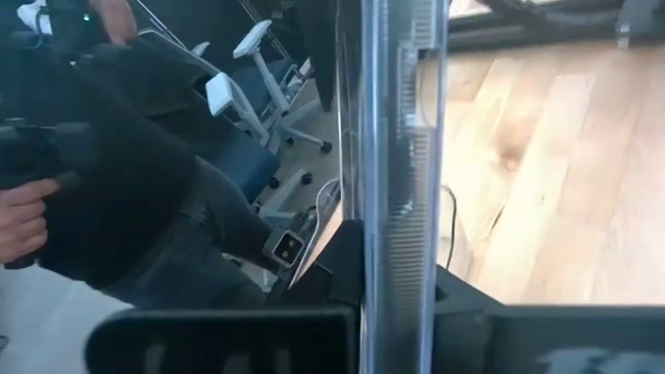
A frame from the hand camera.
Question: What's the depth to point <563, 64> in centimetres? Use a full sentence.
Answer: From the viewpoint of this photo, point <563, 64> is 45.3 centimeters away.

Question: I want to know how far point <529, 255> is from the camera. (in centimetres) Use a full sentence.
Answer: From the lens, point <529, 255> is about 34.4 centimeters away.

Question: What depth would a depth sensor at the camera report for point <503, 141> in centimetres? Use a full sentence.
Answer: Point <503, 141> is at a depth of 43.7 centimeters.

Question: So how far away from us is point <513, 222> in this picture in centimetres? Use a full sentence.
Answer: The distance between the lens and point <513, 222> is 37.1 centimeters.

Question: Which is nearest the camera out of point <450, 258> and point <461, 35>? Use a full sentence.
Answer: Between point <450, 258> and point <461, 35>, the lens is nearest to point <450, 258>.

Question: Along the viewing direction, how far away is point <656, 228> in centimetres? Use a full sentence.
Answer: The range from the camera to point <656, 228> is 30.1 centimeters.

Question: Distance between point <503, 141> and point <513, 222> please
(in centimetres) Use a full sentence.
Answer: Measured point to point, point <503, 141> and point <513, 222> are 12.1 centimeters apart.

